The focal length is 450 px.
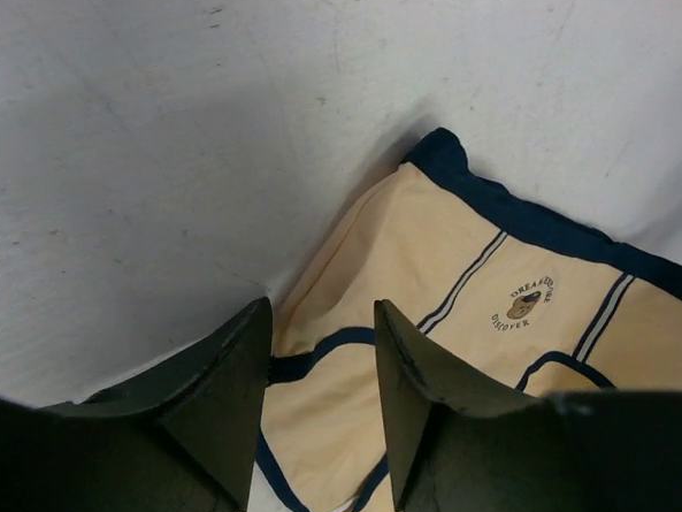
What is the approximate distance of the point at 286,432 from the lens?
196 millimetres

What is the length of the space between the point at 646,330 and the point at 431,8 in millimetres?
250

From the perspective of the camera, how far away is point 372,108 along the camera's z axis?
0.14 metres

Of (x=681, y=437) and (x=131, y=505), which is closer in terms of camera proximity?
(x=681, y=437)

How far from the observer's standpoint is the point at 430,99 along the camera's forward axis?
148mm

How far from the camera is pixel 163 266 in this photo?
12.7 centimetres

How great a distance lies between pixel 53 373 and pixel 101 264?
1.44 inches

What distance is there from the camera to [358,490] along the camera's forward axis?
0.26 m

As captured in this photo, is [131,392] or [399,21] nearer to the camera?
[131,392]

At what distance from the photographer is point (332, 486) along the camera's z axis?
0.796 feet

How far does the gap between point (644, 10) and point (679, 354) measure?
192 mm

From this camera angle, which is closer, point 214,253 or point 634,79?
point 214,253

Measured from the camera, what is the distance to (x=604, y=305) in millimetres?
296

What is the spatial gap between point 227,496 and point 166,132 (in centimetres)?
8.3

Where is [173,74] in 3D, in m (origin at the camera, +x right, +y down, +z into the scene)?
(-0.039, -0.042, 0.104)

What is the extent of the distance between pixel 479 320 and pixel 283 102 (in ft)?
0.53

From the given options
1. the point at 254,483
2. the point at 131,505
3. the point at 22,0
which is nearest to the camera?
the point at 131,505

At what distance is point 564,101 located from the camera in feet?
0.61

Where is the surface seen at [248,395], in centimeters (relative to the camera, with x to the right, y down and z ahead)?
(-2.2, 3.3, 10.8)

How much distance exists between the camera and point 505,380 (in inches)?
11.57

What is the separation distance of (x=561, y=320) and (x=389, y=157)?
7.85 inches

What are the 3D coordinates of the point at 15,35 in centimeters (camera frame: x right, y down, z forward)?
(-6.3, -4.3, 8.6)

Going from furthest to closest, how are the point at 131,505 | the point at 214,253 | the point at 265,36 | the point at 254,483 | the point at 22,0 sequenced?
the point at 254,483, the point at 214,253, the point at 265,36, the point at 22,0, the point at 131,505
